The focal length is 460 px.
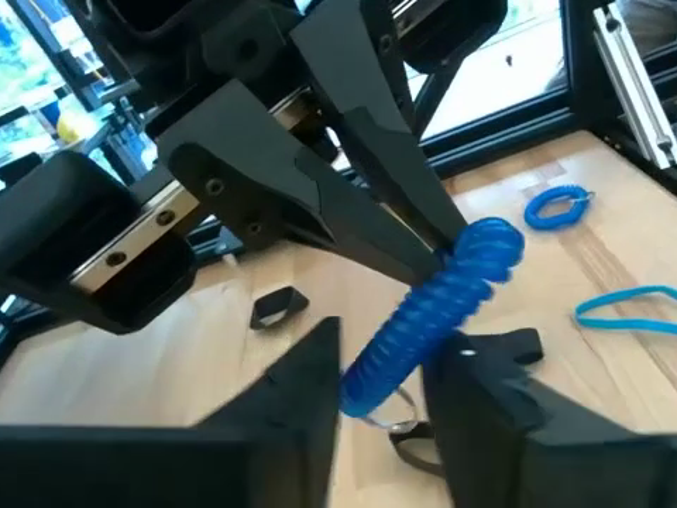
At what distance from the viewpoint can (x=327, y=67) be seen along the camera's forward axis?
0.396ft

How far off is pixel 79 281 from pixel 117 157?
6.876 ft

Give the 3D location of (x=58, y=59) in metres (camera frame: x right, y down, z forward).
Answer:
(-1.622, -1.123, 2.626)

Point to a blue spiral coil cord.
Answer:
(439, 311)

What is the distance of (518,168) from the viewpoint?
46.3 cm

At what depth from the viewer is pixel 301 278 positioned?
45.4cm

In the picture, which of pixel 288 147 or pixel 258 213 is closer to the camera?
pixel 288 147

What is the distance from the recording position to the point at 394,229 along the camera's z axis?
0.111m

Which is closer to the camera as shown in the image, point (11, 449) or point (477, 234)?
point (11, 449)

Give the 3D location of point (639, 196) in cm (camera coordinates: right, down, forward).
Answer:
(24.6, -4.7, 37.0)

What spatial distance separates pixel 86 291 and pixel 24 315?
544mm

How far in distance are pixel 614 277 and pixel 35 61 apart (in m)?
3.246

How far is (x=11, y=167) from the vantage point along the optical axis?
1.701 metres

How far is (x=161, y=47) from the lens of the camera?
0.442ft

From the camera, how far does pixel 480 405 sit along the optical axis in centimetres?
7.0

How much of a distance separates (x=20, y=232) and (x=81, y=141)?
6.193ft

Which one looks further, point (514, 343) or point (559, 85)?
point (559, 85)

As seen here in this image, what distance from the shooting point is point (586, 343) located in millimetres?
289
